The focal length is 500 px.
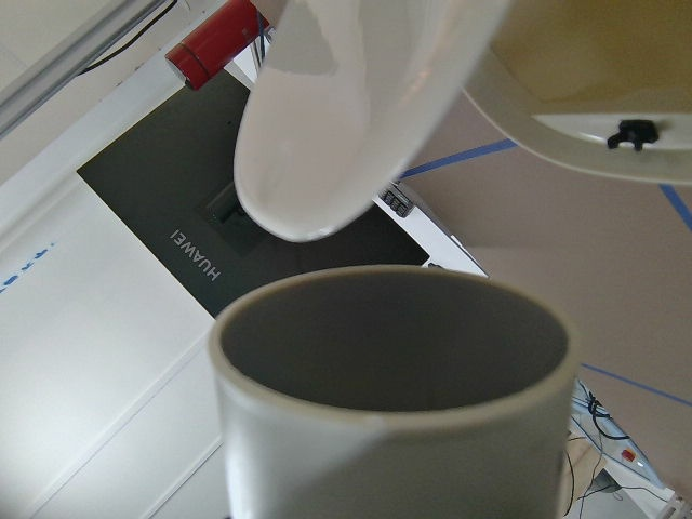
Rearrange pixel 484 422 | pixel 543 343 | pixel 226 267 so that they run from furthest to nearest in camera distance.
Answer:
1. pixel 226 267
2. pixel 543 343
3. pixel 484 422

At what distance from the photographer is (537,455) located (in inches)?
3.70

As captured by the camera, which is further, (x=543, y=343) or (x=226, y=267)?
(x=226, y=267)

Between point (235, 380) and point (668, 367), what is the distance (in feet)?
2.016

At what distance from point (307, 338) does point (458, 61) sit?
8.7 cm

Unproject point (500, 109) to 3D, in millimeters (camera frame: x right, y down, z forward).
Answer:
(61, -60, 201)

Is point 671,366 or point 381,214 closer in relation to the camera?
point 671,366

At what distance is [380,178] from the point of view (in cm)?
10.3

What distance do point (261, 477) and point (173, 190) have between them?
0.801 meters

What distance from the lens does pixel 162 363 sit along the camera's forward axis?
2.511 metres

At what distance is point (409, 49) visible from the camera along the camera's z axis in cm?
12.5

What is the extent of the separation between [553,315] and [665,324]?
468mm

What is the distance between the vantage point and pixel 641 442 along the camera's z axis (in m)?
0.840

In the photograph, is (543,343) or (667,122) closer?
(543,343)

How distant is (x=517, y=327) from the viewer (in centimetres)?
13.4

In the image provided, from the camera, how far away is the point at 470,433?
8.3 centimetres

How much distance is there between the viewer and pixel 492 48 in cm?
20.1

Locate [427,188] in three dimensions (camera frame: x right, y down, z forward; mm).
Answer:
(111, -96, 694)

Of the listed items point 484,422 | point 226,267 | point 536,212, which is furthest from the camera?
point 226,267

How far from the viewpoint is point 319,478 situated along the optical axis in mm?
87

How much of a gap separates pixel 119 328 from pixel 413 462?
264.9 centimetres

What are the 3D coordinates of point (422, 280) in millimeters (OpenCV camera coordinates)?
(22, 7, 146)

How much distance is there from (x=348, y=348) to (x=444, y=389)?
3.1cm
